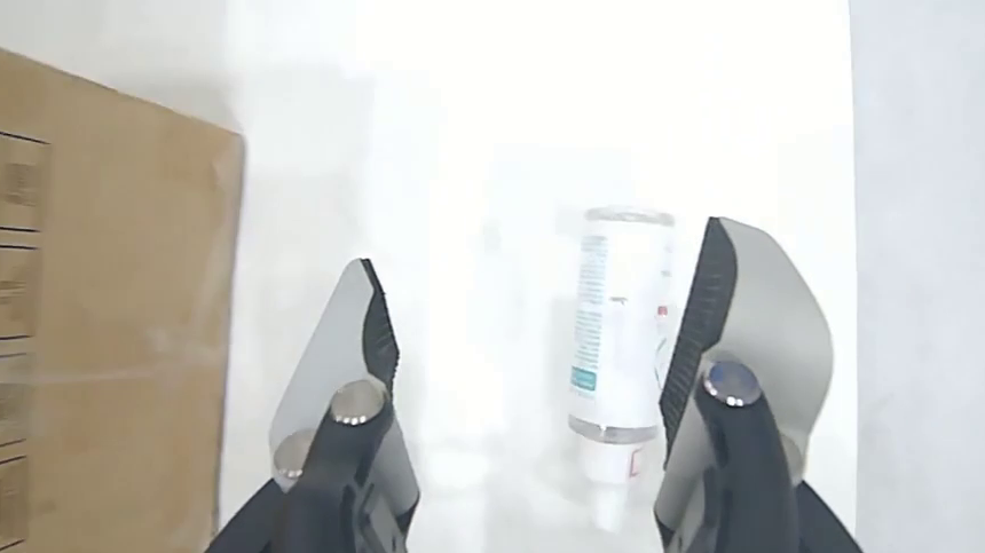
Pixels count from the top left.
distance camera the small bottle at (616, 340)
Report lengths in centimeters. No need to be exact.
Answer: 22
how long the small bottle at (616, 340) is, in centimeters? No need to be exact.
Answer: 12
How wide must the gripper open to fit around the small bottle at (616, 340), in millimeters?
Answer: 36
